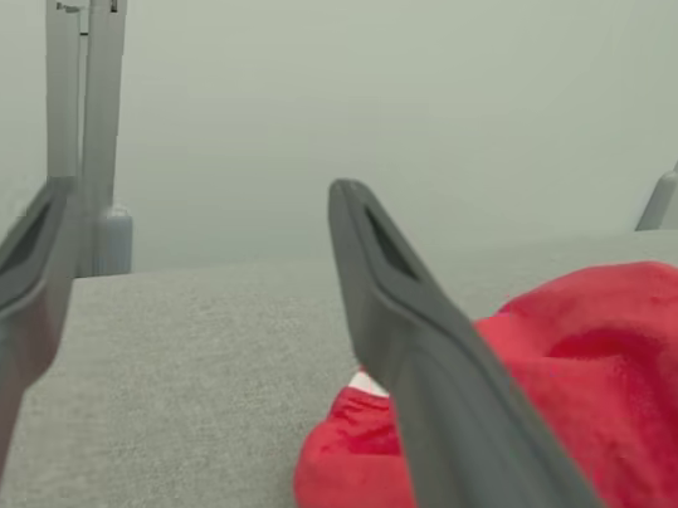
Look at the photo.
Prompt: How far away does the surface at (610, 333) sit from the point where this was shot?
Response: 22.5 cm

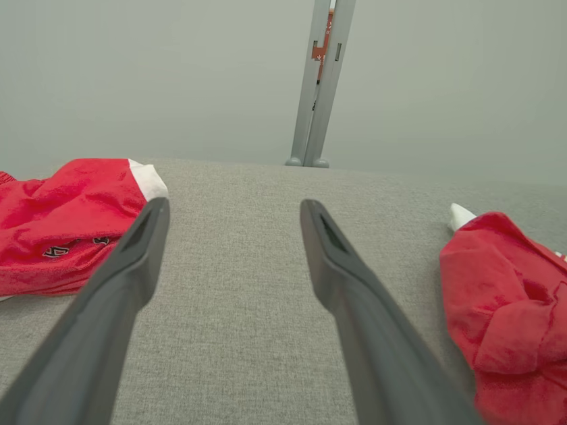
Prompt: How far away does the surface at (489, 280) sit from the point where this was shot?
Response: 23.0 cm

